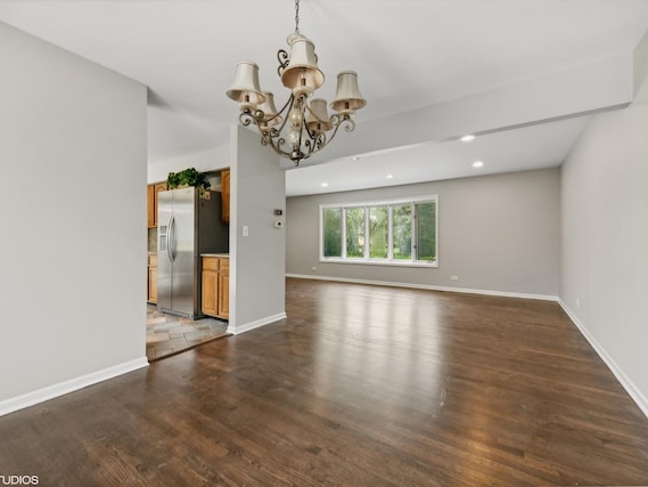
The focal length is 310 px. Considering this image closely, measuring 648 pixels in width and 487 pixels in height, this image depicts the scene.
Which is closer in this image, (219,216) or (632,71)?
(632,71)

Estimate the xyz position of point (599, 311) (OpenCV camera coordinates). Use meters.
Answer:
(2.79, 0.70, 3.28)

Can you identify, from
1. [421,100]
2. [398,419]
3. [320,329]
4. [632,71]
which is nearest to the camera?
[398,419]

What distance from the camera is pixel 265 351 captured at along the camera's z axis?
315cm

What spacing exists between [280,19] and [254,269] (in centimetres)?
270

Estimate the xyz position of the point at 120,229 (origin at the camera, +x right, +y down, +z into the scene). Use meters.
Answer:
(-1.74, -0.12, 2.58)

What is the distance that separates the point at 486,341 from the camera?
3610 millimetres

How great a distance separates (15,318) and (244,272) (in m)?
2.09

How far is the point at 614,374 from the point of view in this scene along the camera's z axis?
2730 millimetres

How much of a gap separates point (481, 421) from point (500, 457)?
0.34 metres

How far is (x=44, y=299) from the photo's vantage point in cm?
215

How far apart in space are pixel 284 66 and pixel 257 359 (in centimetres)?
246

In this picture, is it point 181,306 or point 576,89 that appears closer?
point 576,89

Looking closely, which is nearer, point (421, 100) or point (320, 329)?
point (421, 100)

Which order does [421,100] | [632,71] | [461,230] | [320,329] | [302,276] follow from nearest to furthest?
[632,71] → [421,100] → [320,329] → [461,230] → [302,276]

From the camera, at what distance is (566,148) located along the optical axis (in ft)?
15.6

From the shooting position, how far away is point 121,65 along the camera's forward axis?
2.46 meters

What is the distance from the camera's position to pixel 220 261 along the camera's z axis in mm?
4137

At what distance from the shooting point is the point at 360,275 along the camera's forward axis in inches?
326

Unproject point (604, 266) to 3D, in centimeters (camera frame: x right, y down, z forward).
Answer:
(268, 22, 310)

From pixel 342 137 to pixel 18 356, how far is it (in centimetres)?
352

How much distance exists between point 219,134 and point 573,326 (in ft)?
17.5

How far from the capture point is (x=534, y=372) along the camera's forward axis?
110 inches
